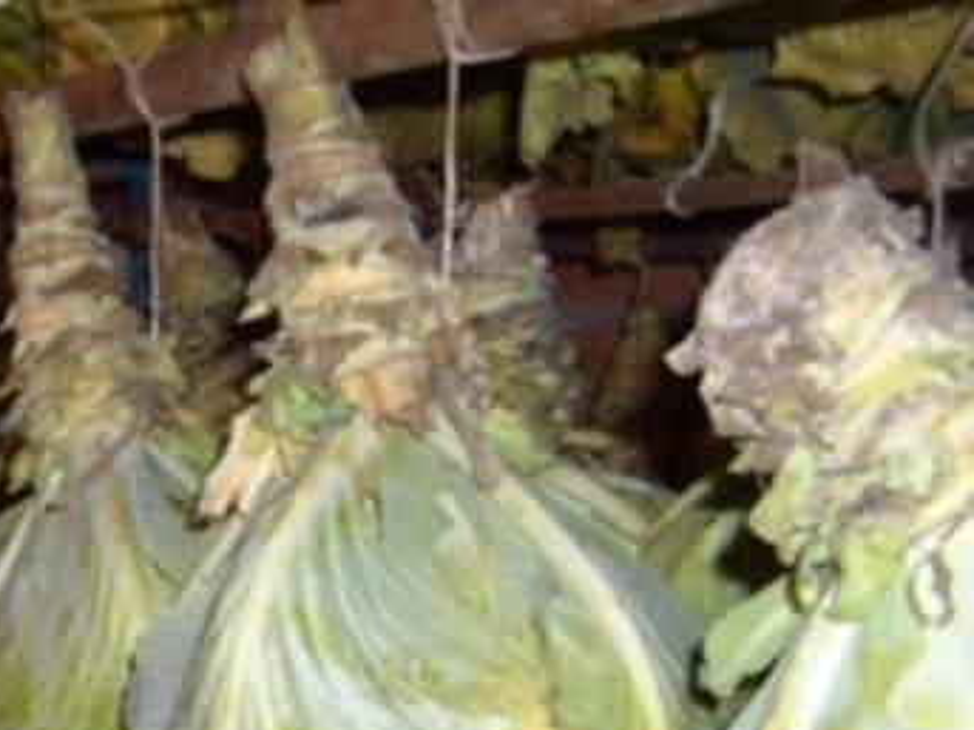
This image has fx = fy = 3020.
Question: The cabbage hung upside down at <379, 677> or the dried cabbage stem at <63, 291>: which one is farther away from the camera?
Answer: the dried cabbage stem

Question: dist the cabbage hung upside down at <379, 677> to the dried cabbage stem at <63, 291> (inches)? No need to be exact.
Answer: approx. 12 inches

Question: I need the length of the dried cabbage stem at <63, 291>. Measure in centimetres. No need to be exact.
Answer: approx. 17 centimetres

